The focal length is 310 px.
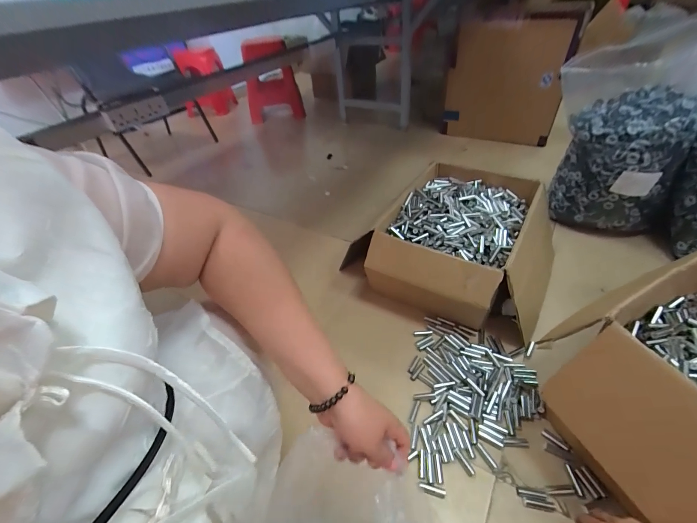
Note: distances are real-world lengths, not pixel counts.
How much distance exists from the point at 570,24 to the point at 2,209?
1730 mm

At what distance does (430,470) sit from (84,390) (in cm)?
64.3

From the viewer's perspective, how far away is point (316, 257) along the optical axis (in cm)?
107.9

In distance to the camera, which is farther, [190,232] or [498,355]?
[498,355]

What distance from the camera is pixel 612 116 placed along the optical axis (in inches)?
34.21

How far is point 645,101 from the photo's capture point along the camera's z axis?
33.54 inches

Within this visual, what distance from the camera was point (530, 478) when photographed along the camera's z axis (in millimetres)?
592

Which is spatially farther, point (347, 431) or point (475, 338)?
point (475, 338)

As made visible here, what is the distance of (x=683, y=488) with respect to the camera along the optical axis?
40.7 centimetres

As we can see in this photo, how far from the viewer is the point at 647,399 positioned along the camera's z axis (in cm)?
45.0

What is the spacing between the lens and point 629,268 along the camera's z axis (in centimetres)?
95.7

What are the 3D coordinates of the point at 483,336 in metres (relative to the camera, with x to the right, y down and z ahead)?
(0.357, 0.198, 0.822)

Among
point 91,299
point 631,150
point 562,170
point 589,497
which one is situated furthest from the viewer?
point 562,170

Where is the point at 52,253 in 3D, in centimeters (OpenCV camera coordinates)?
(-17.8, -0.5, 18.7)

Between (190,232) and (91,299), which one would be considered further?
(190,232)

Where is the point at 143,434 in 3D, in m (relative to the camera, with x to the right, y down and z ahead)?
(-0.136, 0.114, 0.206)

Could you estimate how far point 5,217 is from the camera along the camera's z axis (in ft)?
0.573

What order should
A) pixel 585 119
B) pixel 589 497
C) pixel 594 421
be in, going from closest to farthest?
pixel 594 421 < pixel 589 497 < pixel 585 119

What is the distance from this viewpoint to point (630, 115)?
842 mm

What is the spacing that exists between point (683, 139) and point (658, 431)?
774mm

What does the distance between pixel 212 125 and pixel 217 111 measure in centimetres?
16.4

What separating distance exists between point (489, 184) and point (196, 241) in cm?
93.7

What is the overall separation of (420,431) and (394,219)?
0.554m
